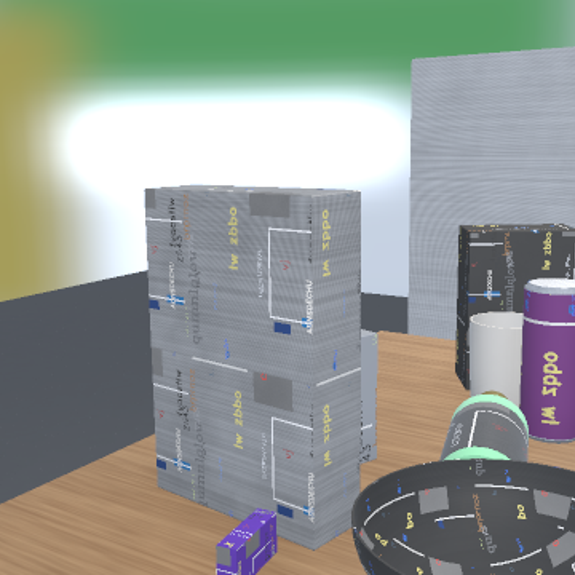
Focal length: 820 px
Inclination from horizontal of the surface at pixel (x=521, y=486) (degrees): 72
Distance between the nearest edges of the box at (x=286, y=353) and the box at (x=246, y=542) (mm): 17
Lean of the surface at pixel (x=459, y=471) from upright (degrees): 8
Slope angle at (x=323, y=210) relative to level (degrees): 90
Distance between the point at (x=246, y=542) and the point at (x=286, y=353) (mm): 116
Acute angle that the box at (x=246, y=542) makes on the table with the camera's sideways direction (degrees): 65
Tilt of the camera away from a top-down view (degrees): 79
